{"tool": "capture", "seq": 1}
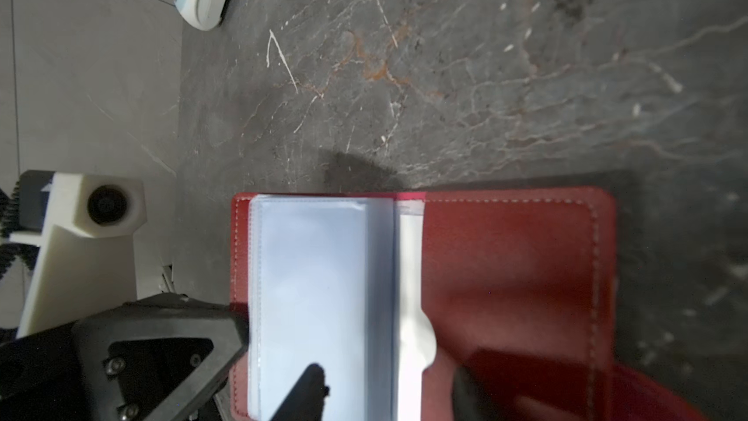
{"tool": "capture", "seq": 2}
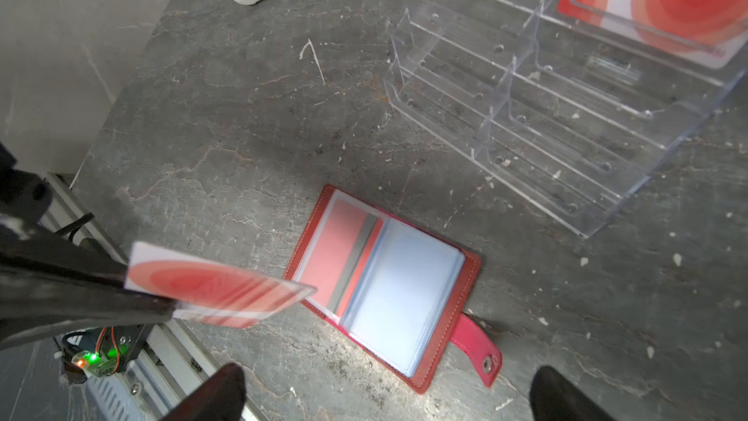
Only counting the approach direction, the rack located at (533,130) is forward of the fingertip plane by 6.8 inches.
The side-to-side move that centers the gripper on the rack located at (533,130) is 4.6 inches right.
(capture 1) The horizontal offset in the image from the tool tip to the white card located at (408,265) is 0.3 inches right.
